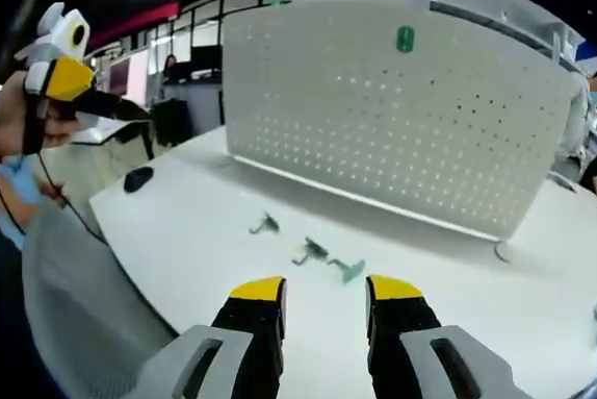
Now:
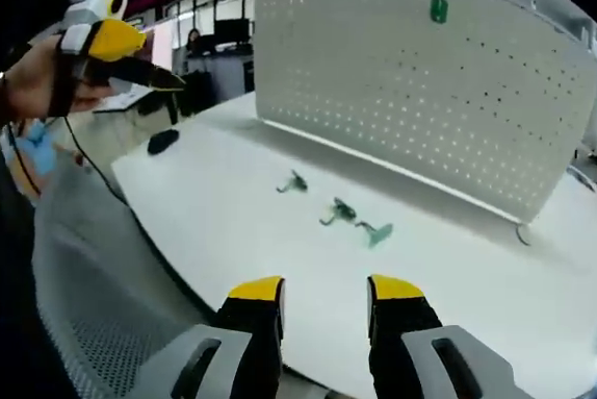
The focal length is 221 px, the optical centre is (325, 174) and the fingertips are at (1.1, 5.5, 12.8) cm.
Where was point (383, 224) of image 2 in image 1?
[356, 261]
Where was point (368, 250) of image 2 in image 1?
[342, 287]
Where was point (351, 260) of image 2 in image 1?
[325, 298]
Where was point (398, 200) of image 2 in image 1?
[371, 235]
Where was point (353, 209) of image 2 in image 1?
[325, 248]
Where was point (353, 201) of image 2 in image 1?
[325, 240]
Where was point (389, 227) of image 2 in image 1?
[362, 263]
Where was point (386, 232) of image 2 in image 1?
[359, 269]
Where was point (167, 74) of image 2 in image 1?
[134, 107]
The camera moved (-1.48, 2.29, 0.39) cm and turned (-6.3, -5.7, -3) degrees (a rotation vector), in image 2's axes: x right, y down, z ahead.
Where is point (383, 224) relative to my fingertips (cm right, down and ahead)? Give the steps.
Same point in image 1: (356, 261)
Lens distortion: too large to triangulate
Depth by eye ≈ 31.8 cm
Right of the camera ≈ 8.7 cm
Down from the camera ≈ 7.4 cm
From the fingertips = (right, down, depth) - fingertips = (8.7, 7.4, 31.8) - (1.1, 5.5, 12.8) = (7.6, 1.9, 19.0) cm
Between the fingers? no
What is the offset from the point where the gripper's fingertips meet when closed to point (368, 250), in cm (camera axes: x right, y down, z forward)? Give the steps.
Same point in image 1: (342, 287)
Lens distortion: too large to triangulate
Depth by eye ≈ 28.0 cm
Right of the camera ≈ 5.8 cm
Down from the camera ≈ 10.1 cm
From the fingertips = (right, down, depth) - fingertips = (5.8, 10.1, 28.0) - (1.1, 5.5, 12.8) = (4.7, 4.6, 15.2) cm
Between the fingers? no
